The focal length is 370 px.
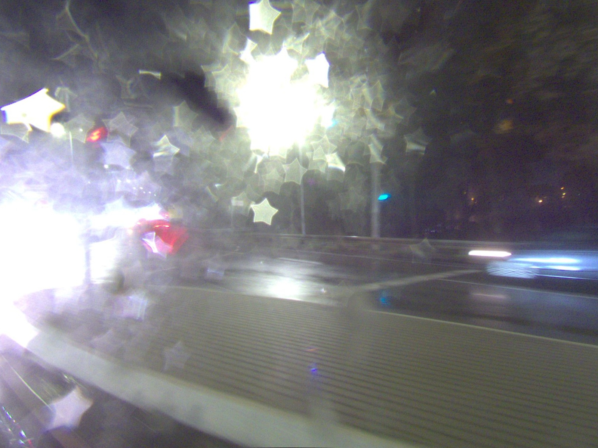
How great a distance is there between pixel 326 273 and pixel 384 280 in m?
1.85

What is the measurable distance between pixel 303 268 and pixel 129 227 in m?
53.9

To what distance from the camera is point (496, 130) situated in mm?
14912

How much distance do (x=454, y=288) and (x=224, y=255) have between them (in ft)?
36.7

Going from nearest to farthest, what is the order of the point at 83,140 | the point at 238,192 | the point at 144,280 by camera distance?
the point at 83,140 < the point at 144,280 < the point at 238,192

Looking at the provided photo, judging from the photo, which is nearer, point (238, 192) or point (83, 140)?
point (83, 140)

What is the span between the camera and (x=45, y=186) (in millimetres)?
24783

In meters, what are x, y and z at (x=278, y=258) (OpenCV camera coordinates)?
(-0.83, 1.37, 15.03)

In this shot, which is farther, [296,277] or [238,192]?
[238,192]

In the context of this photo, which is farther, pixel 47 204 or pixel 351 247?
pixel 47 204

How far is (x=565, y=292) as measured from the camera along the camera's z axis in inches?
297

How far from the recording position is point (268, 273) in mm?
10623

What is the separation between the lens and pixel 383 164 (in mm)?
16694

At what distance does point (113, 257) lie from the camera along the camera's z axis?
16.4 metres

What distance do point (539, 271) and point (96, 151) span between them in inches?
401

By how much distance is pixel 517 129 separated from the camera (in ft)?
47.6

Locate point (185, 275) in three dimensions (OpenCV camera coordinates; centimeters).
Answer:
(-322, 142, 1053)

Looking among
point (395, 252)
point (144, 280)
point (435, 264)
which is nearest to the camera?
point (144, 280)

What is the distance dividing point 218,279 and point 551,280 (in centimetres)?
778

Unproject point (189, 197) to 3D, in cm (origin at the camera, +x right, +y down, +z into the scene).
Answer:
(-1504, -352, 5078)

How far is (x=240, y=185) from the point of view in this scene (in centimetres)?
3868

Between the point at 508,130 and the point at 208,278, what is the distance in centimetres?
1264

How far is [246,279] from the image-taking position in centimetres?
962
